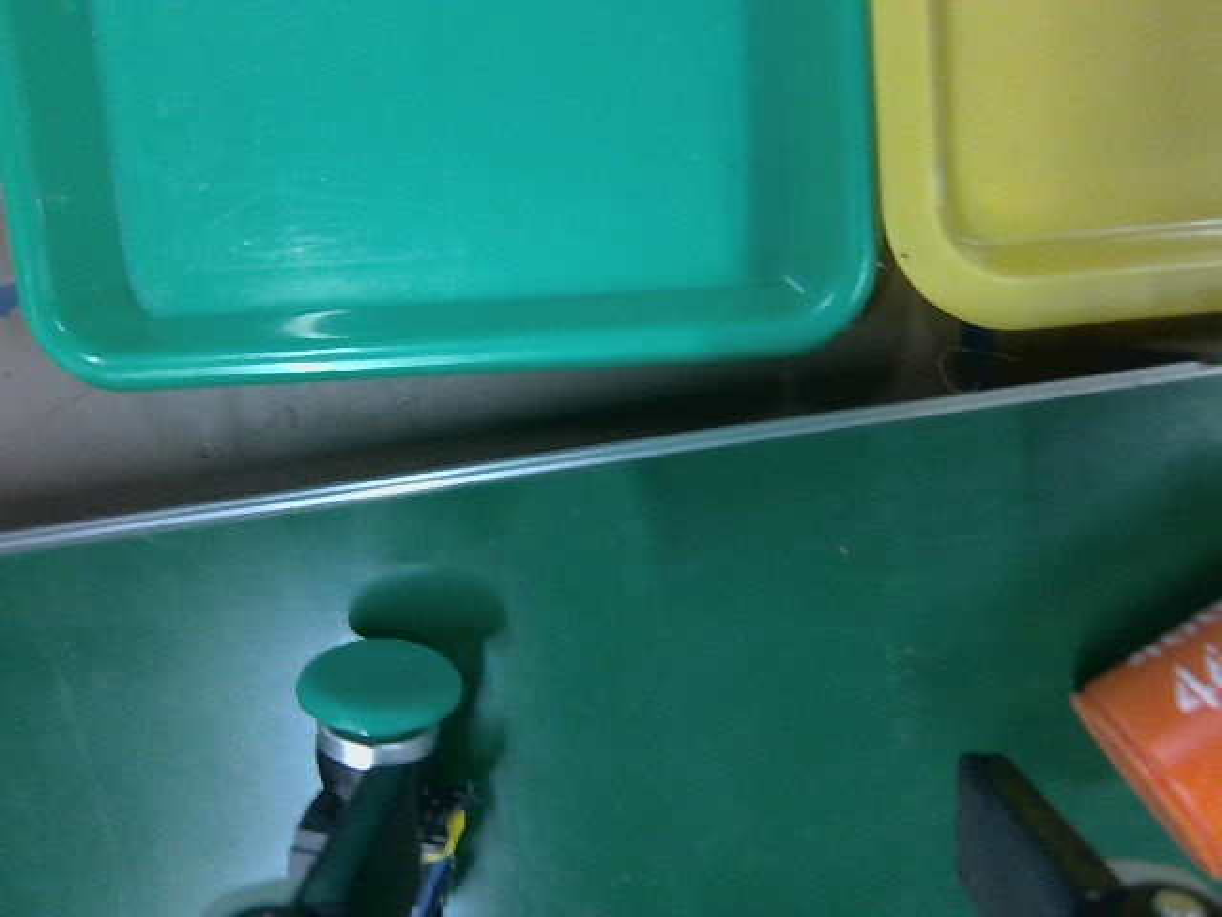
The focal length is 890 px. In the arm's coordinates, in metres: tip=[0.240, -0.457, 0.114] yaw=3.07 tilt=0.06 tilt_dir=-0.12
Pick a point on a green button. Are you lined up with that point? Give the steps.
Green button: pixel (375, 692)
Where the gripper would land: (678, 682)
Offset right in the image ≈ -0.070 m
Offset up in the image ≈ -0.001 m
Image right, in the arm's axes = (cos(yaw), sin(yaw)) = (cos(3.07), sin(3.07)) = (-0.997, 0.072)
Image up, in the arm's axes = (-sin(yaw), cos(yaw)) = (-0.072, -0.997)
Move = offset right * image right + offset up * image up = -0.070 * (-0.997, 0.072) + (-0.001) * (-0.072, -0.997) = (0.070, -0.004) m
New position = tip + move = (0.240, -0.457) + (0.070, -0.004) = (0.310, -0.461) m
Distance to move = sqrt(0.070^2 + (-0.004)^2) = 0.070 m
Lined up (within 0.02 m)? 0.070 >= 0.02, so no
